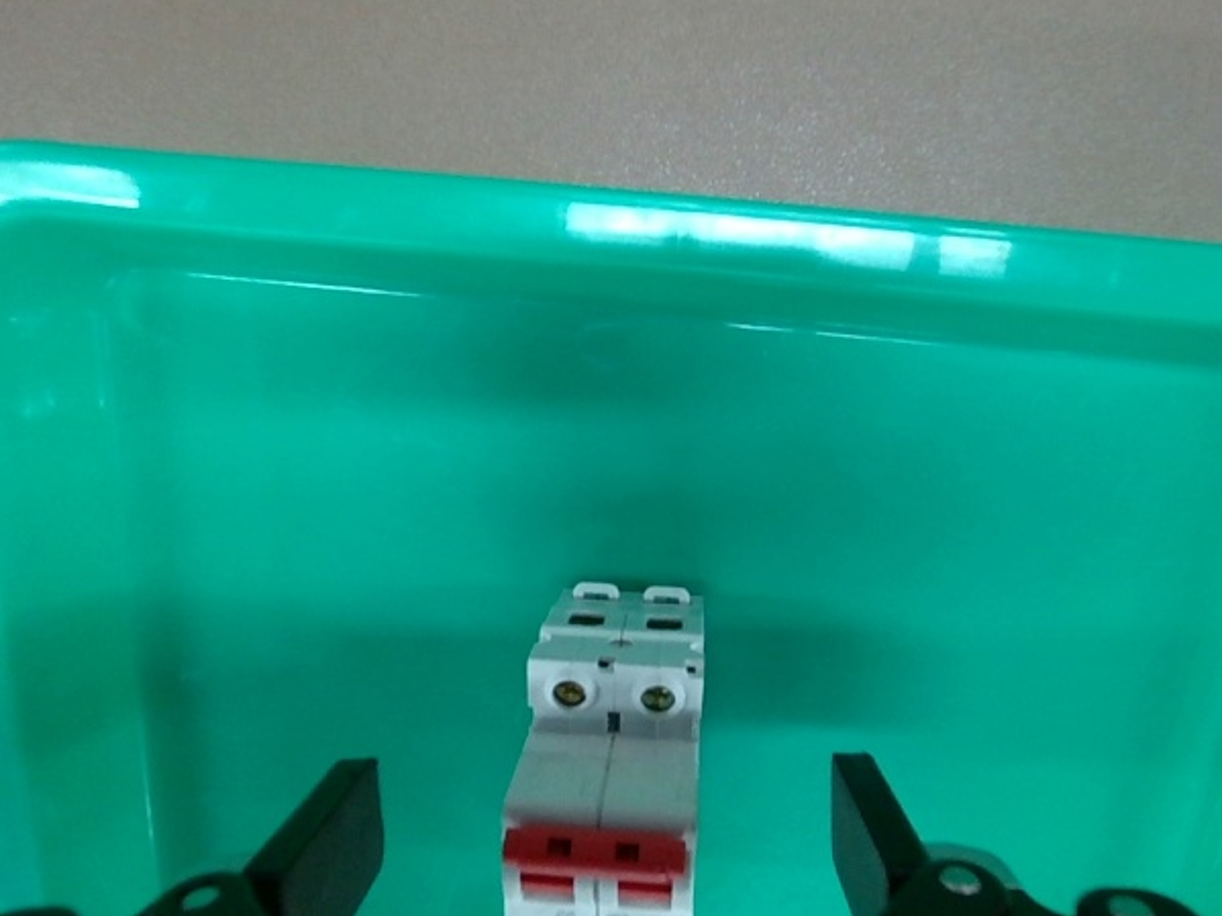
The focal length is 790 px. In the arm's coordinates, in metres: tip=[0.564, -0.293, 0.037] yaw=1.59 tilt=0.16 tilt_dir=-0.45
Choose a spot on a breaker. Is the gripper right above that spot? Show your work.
Breaker: at (600, 808)
Going straight down, the gripper lands at: (605, 772)
Error right in the picture ≈ 0.003 m
Error up in the picture ≈ 0.009 m, after correcting for the viewing angle (in raw pixels, the point is below the landing spot)
Picture right, in the arm's axes = (cos(yaw), sin(yaw)) = (cos(1.59), sin(1.59)) = (-0.019, 1.000)
Picture up, in the arm's axes = (-sin(yaw), cos(yaw)) = (-1.000, -0.019)
Move = error right × picture right + error up × picture up = 0.003 × (-0.019, 1.000) + 0.009 × (-1.000, -0.019) = (-0.009, 0.003) m
New position = tip + move = (0.564, -0.293) + (-0.009, 0.003) = (0.555, -0.290) m
Length of the move = √((-0.009)² + 0.003²) = 0.009 m
Lined up (within 0.02 m)? 0.009 < 0.02, so yes
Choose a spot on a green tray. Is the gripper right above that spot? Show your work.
Green tray: at (972, 476)
Going straight down, the gripper lands at: (605, 772)
Error right in the picture ≈ 0.083 m
Error up in the picture ≈ 0.053 m
Picture right, in the arm's axes = (cos(yaw), sin(yaw)) = (cos(1.59), sin(1.59)) = (-0.019, 1.000)
Picture up, in the arm's axes = (-sin(yaw), cos(yaw)) = (-1.000, -0.019)
Move = error right × picture right + error up × picture up = 0.083 × (-0.019, 1.000) + 0.053 × (-1.000, -0.019) = (-0.055, 0.082) m
New position = tip + move = (0.564, -0.293) + (-0.055, 0.082) = (0.509, -0.211) m
Length of the move = √((-0.055)² + 0.082²) = 0.099 m
Lined up (within 0.02 m)? 0.099 ≥ 0.02, so no
